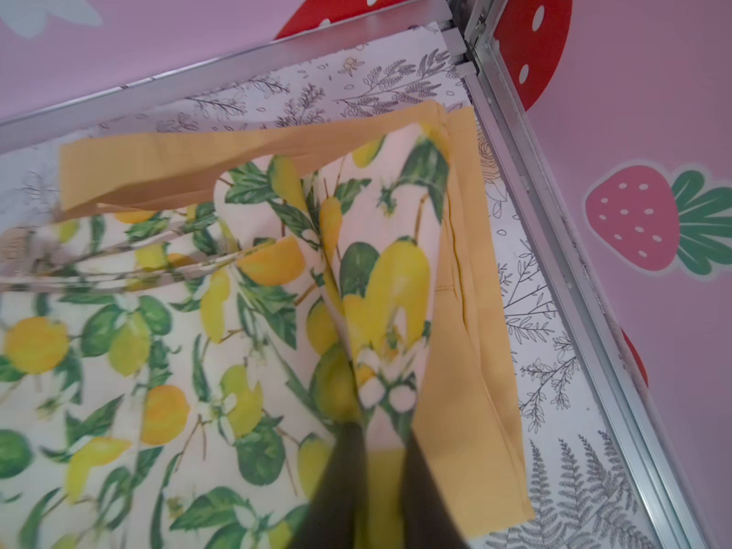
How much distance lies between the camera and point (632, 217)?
7.67 inches

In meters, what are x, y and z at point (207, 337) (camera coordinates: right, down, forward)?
(-0.068, 0.025, 0.135)

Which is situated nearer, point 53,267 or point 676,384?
point 53,267

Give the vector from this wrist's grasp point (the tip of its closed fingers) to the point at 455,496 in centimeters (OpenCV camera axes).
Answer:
(4.5, 6.3, 7.1)

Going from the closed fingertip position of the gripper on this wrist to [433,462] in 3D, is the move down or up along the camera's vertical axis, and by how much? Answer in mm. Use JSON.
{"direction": "down", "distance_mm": 45}

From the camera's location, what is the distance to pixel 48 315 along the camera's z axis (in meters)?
0.14

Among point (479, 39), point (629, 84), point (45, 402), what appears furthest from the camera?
point (479, 39)

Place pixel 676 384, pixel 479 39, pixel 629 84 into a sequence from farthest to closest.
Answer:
1. pixel 479 39
2. pixel 676 384
3. pixel 629 84

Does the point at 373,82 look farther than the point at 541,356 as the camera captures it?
Yes

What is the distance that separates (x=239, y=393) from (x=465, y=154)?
182mm

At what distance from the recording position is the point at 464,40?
24.3cm

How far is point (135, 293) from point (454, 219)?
6.74 inches

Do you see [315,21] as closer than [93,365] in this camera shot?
No

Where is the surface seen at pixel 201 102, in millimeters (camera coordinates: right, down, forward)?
(-111, -109, 210)

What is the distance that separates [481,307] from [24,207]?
0.29 m

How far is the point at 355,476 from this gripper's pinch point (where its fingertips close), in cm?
2.0

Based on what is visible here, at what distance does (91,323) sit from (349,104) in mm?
186

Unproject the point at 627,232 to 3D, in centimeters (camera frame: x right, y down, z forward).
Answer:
(17.6, -2.6, 20.1)

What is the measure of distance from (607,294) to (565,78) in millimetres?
152

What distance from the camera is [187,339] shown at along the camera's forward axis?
0.14 m

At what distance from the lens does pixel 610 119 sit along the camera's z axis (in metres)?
0.19

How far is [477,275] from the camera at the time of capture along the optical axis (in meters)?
0.19

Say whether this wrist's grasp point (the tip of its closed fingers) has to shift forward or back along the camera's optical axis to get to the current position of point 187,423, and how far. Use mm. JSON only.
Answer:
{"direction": "forward", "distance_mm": 35}

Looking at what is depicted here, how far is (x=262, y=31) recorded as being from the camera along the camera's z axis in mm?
220

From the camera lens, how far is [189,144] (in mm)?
186

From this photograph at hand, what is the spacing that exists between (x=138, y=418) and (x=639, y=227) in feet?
0.95

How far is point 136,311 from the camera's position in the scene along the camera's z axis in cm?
14.1
